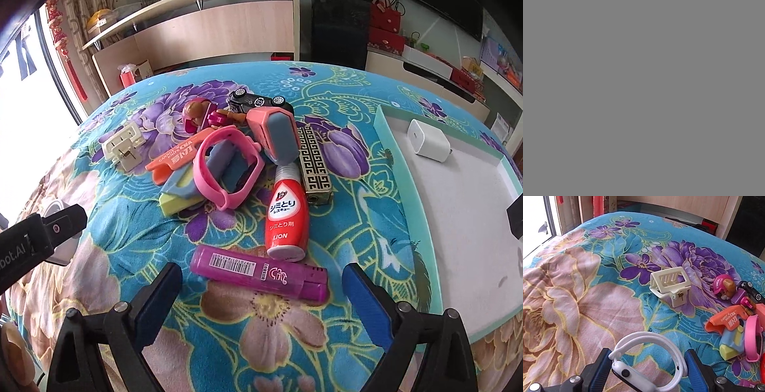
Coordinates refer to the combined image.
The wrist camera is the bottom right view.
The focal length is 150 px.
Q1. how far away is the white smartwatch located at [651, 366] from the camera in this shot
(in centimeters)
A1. 13.8 cm.

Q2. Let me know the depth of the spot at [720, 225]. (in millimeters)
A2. 1061 mm.

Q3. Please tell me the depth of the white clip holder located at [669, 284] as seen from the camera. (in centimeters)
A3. 19.4 cm.

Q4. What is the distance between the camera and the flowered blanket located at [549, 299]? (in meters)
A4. 0.174 m.

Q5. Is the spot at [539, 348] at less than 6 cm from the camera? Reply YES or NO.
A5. NO.

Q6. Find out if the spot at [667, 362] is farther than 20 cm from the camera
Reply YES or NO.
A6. NO.

